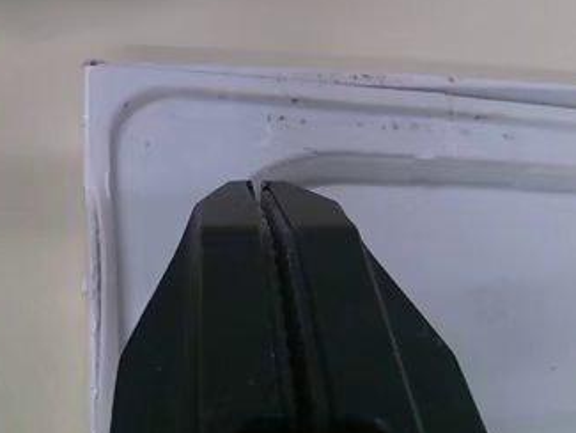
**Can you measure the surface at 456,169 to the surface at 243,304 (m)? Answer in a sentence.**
They're about 0.092 m apart.

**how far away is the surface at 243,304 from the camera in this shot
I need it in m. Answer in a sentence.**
The camera is 0.067 m from the surface at 243,304.

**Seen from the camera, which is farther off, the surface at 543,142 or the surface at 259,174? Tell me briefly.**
Looks like the surface at 543,142.

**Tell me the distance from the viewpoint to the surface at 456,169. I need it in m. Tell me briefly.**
0.148 m or so.

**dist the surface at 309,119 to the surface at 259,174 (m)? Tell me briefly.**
Looks like 0.017 m.

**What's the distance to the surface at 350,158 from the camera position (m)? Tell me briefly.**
Approximately 0.136 m.

